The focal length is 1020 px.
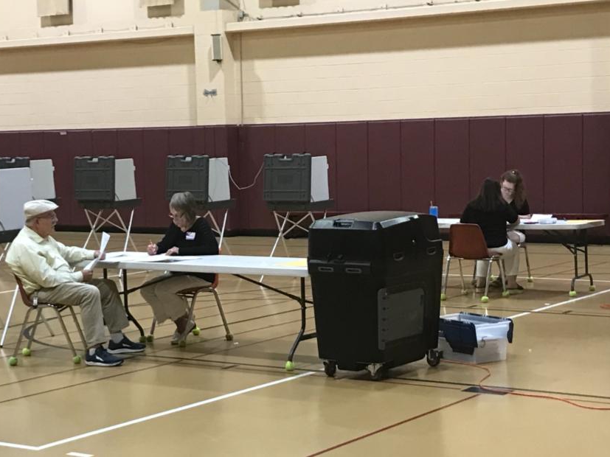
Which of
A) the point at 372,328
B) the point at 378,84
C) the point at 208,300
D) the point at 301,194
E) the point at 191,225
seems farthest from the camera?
the point at 378,84

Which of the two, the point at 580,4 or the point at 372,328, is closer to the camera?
the point at 372,328

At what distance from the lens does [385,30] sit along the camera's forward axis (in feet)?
50.1

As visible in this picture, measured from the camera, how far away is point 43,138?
714 inches

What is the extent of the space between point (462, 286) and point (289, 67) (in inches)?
273

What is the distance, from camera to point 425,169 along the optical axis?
15.1 meters

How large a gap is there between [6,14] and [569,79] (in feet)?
33.4

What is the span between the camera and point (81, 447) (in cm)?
507

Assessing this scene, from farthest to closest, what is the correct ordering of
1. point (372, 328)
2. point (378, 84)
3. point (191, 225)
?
point (378, 84) → point (191, 225) → point (372, 328)

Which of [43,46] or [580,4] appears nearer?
[580,4]

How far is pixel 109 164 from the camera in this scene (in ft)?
43.0

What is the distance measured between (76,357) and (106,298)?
469 mm

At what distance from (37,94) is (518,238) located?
11167 millimetres

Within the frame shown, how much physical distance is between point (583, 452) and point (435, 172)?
10.5m

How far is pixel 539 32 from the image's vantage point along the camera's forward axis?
46.3 feet

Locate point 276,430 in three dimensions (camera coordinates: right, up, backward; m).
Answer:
(-0.15, -1.05, -5.30)

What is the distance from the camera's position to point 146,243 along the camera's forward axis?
15707mm

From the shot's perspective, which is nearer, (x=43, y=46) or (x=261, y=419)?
(x=261, y=419)

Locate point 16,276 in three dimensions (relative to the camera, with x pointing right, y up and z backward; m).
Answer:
(-2.02, -0.33, -7.13)

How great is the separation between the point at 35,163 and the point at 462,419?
952 cm

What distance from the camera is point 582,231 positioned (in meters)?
11.7

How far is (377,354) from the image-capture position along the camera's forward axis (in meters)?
6.17

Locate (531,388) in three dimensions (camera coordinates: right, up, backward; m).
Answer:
(1.33, -0.95, -6.02)
